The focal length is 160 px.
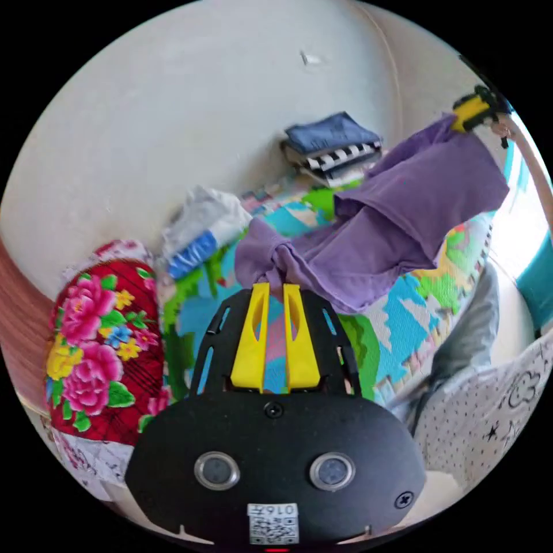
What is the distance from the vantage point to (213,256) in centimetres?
70.2

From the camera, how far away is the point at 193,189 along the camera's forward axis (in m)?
0.701

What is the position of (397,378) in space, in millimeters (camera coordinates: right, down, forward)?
(281, 230, 289)

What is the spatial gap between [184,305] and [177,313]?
4.5 centimetres

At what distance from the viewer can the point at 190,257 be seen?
63.3 centimetres

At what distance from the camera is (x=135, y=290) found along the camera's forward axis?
1.783ft

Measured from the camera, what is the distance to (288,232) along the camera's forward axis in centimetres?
64.1

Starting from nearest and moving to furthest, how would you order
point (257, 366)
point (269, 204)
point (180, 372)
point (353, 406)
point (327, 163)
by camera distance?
point (353, 406), point (257, 366), point (180, 372), point (327, 163), point (269, 204)

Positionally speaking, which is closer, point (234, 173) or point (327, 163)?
point (327, 163)

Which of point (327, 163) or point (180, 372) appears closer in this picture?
point (180, 372)

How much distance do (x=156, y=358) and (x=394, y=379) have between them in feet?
2.347

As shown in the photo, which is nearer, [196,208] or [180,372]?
[180,372]

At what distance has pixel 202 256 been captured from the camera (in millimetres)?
651

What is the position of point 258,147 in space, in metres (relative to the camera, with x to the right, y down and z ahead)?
(-0.129, -0.819, 0.791)

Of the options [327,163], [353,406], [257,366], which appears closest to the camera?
[353,406]

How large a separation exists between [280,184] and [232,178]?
0.305 metres

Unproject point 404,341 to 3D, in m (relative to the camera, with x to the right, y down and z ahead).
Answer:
(0.313, 0.150, 0.321)

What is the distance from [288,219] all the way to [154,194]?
78.9cm

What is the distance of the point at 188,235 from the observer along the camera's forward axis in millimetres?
633

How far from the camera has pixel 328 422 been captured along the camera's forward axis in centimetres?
4.1

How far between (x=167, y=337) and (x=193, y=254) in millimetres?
357

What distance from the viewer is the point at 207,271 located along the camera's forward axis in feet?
2.148

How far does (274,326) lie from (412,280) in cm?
43.2
